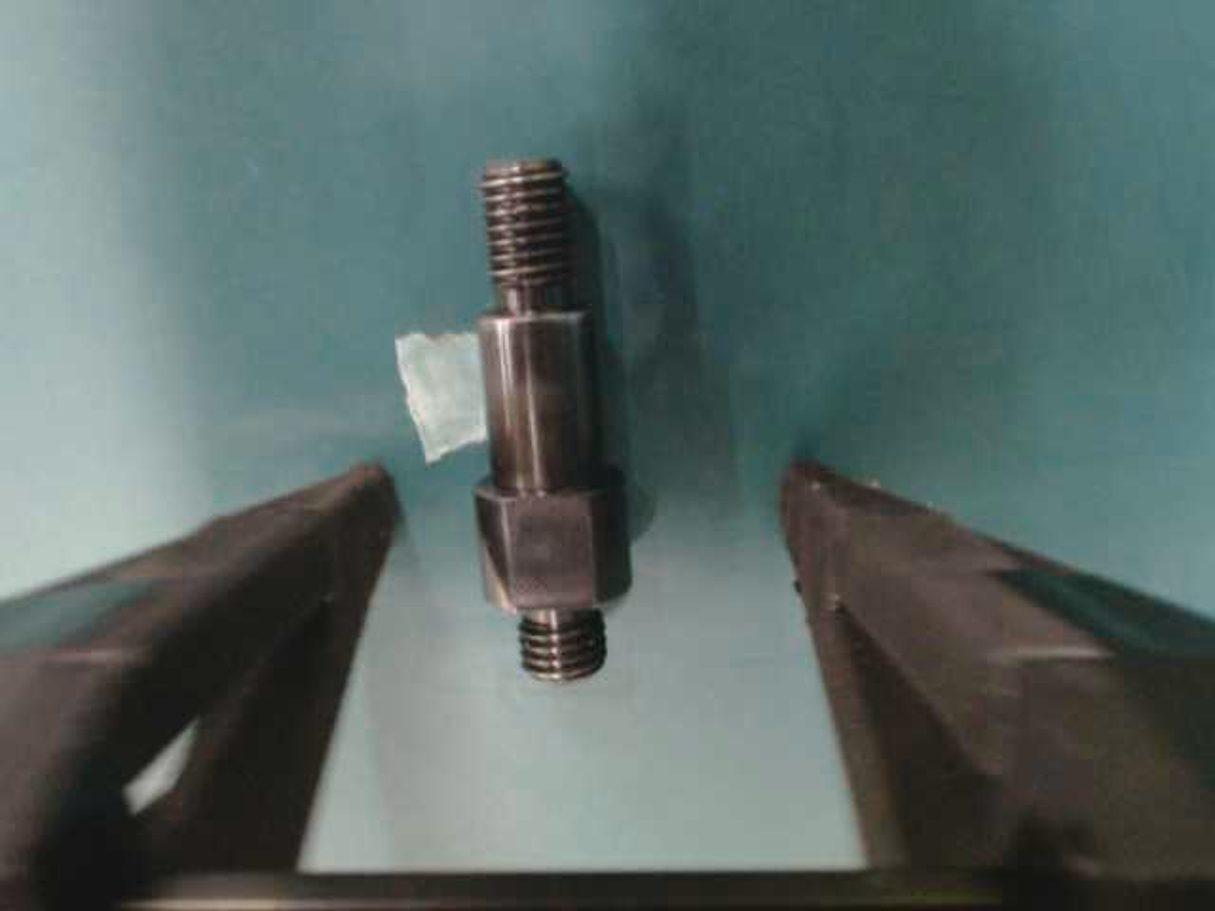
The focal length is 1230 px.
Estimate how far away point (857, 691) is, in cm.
14.0
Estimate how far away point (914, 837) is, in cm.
12.2
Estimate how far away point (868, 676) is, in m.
0.14
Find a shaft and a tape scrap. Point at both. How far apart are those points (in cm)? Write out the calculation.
Shaft: pixel (542, 465), depth ≈ 14.6 cm
Tape scrap: pixel (441, 393), depth ≈ 15.8 cm
Difference in the image plane ≈ 1.6 cm
Depth difference = 15.8 - 14.6 = 1.2 cm
Distance = √(difference in the image plane² + depth difference²) = √(1.6² + 1.2²) = 2.0 cm
